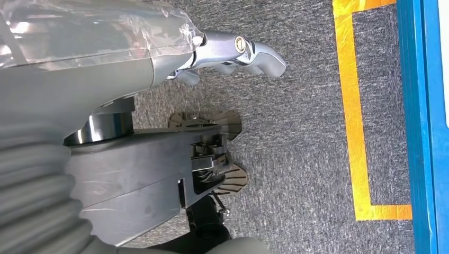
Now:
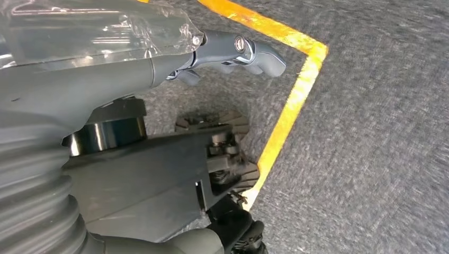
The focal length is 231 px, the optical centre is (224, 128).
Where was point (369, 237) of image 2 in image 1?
out of view
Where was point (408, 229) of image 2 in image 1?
out of view
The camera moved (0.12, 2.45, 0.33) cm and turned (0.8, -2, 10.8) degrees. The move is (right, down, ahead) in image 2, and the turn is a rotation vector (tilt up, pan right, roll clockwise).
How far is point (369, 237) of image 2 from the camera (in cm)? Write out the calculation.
Same point in image 1: out of view, so can't triangulate
Depth ≈ 50.5 cm
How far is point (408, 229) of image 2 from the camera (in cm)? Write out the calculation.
Same point in image 1: out of view, so can't triangulate
Depth ≈ 48.6 cm
